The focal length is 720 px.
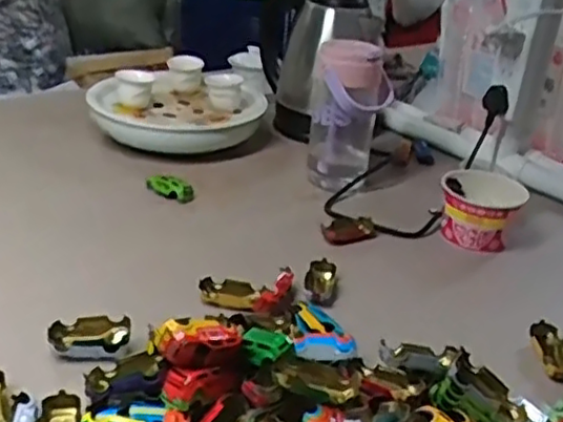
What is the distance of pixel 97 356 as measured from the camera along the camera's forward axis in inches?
23.08

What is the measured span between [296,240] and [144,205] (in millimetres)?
191

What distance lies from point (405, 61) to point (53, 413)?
38.61 inches

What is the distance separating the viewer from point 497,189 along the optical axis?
80.2cm

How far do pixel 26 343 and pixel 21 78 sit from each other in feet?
5.965

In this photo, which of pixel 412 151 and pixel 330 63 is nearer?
pixel 330 63

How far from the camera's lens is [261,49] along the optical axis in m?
1.145

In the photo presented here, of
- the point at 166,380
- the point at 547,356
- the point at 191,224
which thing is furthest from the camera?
the point at 191,224

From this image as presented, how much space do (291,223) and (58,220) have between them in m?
0.263

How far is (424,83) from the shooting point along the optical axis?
117.1cm

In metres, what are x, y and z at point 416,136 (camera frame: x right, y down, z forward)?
(0.205, -0.112, 1.083)

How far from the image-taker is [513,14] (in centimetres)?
91.6

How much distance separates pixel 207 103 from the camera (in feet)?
3.445

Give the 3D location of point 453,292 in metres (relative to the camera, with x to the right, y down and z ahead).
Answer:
(0.178, 0.084, 0.738)

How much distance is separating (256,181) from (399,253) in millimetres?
221

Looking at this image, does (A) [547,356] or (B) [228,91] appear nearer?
(A) [547,356]

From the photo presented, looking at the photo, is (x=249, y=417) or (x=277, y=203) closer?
(x=249, y=417)

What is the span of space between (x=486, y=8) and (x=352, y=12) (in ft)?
0.615

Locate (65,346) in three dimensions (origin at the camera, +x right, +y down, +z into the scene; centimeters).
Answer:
(-17.5, 11.1, 58.9)

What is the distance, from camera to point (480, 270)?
2.480ft

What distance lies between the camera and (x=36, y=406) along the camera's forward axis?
50.9 cm

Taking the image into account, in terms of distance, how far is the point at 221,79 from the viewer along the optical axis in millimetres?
1015

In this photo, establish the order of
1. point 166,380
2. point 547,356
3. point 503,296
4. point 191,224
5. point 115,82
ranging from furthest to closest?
1. point 115,82
2. point 191,224
3. point 503,296
4. point 547,356
5. point 166,380
